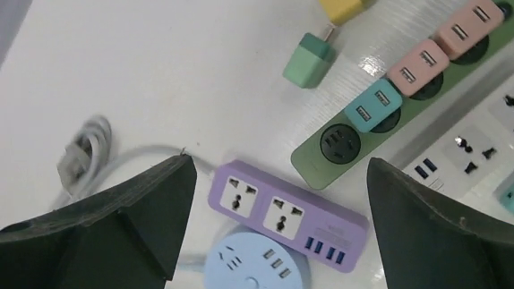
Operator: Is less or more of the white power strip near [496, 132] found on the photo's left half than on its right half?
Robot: less
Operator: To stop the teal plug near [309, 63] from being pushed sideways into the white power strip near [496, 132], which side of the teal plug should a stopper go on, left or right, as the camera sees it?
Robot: right
